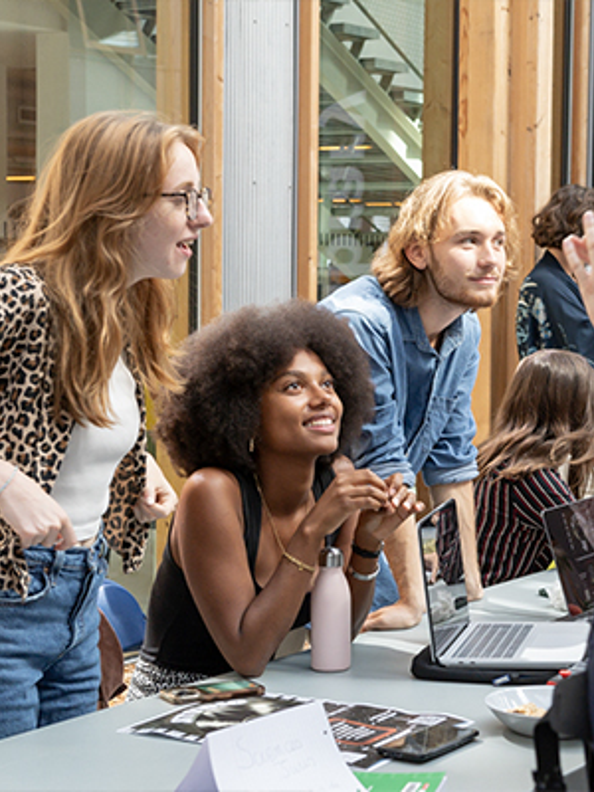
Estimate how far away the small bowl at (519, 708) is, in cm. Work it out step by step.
Edges: (484, 701), (552, 701)
Real size across the line of sight ≈ 10.9 cm
Size in pixels = 552 - 484 = 68 px
Focal length ≈ 1110 px
Depth = focal length × real size / size in pixels = 1110 × 10.9 / 68 = 177.9 cm
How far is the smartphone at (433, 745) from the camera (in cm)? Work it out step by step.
Edges: (385, 758), (470, 726)
Real size across the line of sight ≈ 13.4 cm
Size in pixels = √((470 - 385)² + (758 - 726)²) = 91 px
Depth = focal length × real size / size in pixels = 1110 × 13.4 / 91 = 163.5 cm
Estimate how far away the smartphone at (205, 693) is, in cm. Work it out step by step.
Edges: (159, 696), (262, 685)
Real size across the line of sight ≈ 17.7 cm
Size in pixels = √((262 - 159)² + (696 - 685)²) = 104 px
Depth = focal length × real size / size in pixels = 1110 × 17.7 / 104 = 188.9 cm
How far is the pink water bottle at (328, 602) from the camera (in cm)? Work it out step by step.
Edges: (331, 547), (330, 672)
Real size across the line of sight ≈ 23.7 cm
Size in pixels = √((331 - 330)² + (672 - 547)²) = 125 px
Depth = focal length × real size / size in pixels = 1110 × 23.7 / 125 = 210.5 cm
